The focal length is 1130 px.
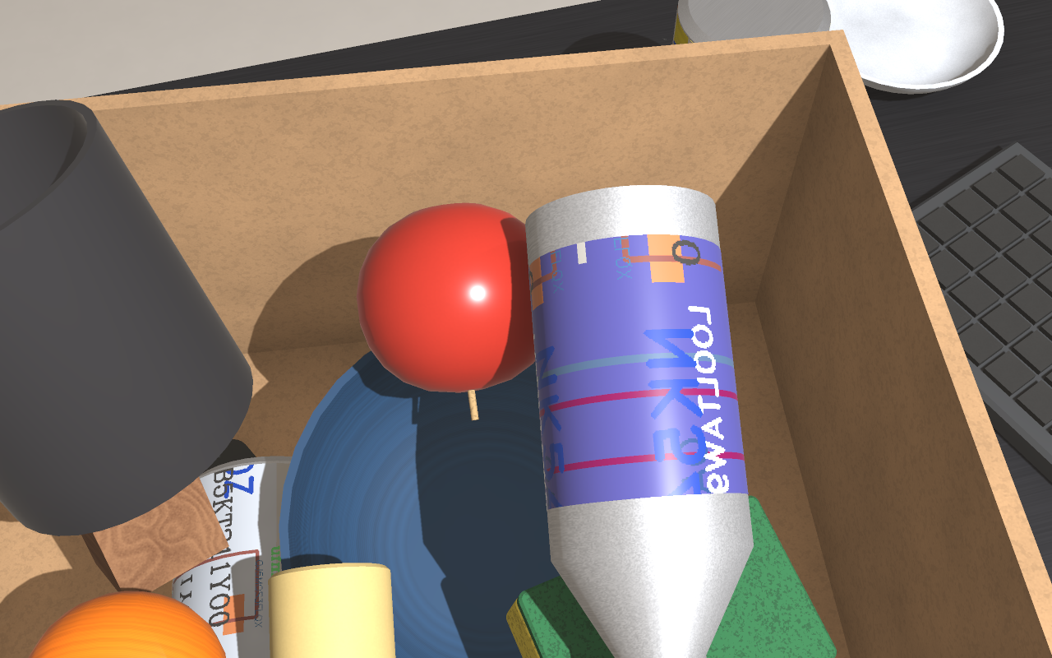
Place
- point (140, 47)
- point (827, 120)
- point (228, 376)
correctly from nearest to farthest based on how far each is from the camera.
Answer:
point (228, 376)
point (827, 120)
point (140, 47)

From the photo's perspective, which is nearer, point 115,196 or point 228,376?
point 115,196

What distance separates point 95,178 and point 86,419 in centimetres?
6.9

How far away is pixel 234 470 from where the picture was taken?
42.2 cm

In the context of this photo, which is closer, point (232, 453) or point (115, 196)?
point (115, 196)

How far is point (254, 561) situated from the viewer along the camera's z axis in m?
0.402

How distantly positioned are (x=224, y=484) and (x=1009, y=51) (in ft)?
1.618

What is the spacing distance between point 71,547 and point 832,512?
12.63 inches

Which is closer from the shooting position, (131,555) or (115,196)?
(115,196)

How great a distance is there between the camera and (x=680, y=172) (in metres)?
0.458

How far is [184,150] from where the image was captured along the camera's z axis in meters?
0.415

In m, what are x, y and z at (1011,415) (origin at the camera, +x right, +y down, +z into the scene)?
(0.215, 0.038, 0.501)

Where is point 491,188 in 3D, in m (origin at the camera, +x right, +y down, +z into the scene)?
(-0.014, -0.056, 0.453)

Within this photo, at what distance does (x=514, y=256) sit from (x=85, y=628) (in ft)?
0.567

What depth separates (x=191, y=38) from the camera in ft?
5.735

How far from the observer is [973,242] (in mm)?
548

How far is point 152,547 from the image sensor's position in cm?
37.7

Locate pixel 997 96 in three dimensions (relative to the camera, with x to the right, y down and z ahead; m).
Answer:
(0.259, -0.128, 0.622)

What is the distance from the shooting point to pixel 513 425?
454mm

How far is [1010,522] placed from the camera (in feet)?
1.012

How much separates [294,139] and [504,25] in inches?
10.69

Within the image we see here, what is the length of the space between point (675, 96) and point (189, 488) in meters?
0.223

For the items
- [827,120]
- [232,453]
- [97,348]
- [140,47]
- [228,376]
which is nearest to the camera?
[97,348]
